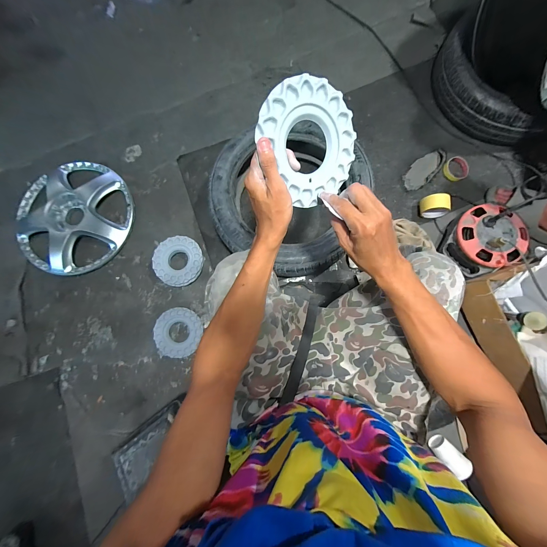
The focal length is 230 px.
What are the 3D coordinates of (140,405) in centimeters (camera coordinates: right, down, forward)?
(-45.4, 45.1, 79.5)

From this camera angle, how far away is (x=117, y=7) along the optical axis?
104.0cm

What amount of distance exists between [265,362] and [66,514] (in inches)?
38.46

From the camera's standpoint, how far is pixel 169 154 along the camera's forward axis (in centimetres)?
91.4

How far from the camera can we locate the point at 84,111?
0.982 metres

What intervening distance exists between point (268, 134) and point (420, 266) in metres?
0.307

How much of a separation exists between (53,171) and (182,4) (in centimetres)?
95.3

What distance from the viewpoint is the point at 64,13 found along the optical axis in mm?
1019

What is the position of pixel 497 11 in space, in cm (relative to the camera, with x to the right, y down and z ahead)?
(62.5, -73.2, 65.0)

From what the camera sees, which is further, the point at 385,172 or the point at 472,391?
the point at 385,172

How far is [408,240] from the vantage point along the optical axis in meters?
0.695

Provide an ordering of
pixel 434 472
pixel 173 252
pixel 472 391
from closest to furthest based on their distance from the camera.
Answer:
pixel 434 472
pixel 472 391
pixel 173 252

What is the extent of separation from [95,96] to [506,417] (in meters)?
1.563

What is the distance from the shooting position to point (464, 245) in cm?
73.4

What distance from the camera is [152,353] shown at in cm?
81.1

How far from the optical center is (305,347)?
0.490 metres

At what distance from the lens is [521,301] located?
2.163 ft

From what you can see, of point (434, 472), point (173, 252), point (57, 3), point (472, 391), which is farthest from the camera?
point (57, 3)

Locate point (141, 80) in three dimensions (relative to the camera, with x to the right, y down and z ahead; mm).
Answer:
(-546, -802, 966)

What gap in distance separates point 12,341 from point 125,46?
1.273 metres

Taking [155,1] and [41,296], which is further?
[155,1]

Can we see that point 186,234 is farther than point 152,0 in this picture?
No

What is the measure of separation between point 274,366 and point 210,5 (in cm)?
155.7
